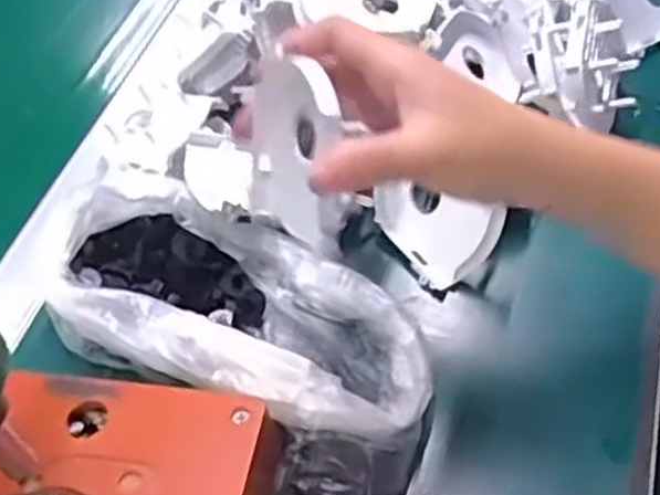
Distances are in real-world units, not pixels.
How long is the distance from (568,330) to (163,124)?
27.8 centimetres

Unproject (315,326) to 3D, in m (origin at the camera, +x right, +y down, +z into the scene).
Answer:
(-0.008, 0.043, 0.471)

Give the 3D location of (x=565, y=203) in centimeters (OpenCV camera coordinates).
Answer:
(10.5, -1.9, 37.4)

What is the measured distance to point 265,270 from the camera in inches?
19.41

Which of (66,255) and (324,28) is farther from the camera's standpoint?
(66,255)

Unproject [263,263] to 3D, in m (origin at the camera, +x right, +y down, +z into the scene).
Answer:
(-0.038, 0.009, 0.494)

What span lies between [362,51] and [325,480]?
0.640 feet

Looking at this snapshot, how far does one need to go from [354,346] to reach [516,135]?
0.163 metres

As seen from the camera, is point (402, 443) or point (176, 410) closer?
point (176, 410)

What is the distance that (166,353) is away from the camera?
42.3 centimetres

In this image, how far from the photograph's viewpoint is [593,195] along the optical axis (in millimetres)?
368

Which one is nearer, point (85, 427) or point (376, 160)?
point (376, 160)

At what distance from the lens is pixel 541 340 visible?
0.493m

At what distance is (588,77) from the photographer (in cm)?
51.2

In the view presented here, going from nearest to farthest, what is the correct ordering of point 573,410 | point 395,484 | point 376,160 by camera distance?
point 376,160, point 395,484, point 573,410

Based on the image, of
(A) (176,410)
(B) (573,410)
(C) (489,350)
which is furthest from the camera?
(C) (489,350)

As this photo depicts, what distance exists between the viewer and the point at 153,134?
0.539m

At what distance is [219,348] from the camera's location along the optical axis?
1.367ft

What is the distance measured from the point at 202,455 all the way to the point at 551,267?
23.1 cm

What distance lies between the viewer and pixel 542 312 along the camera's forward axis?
493 mm

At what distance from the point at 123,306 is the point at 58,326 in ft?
0.150

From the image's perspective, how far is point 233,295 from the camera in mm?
490

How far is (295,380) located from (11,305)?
0.565 feet
